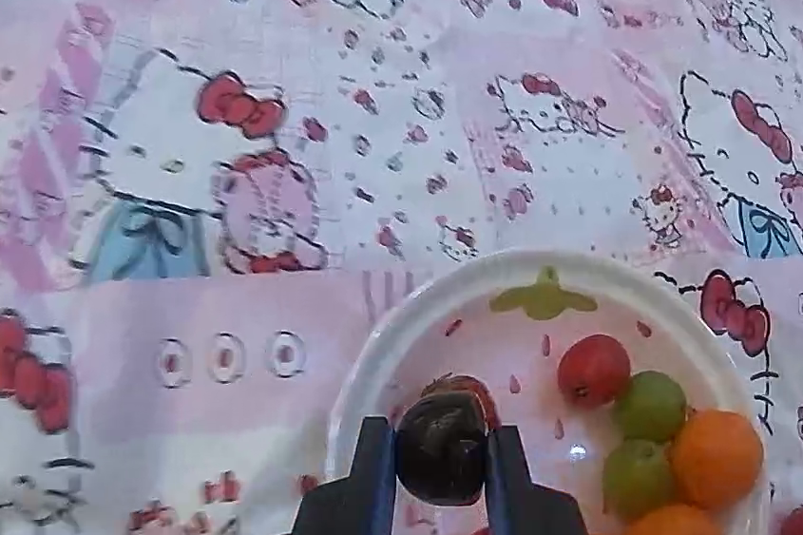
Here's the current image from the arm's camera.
Order the cherry tomato at <594, 372> and the dark round fruit at <441, 436> by distance to the camera: which is closest? Answer: the dark round fruit
Looking at the cherry tomato at <594, 372>, how wide is it? Answer: 32mm
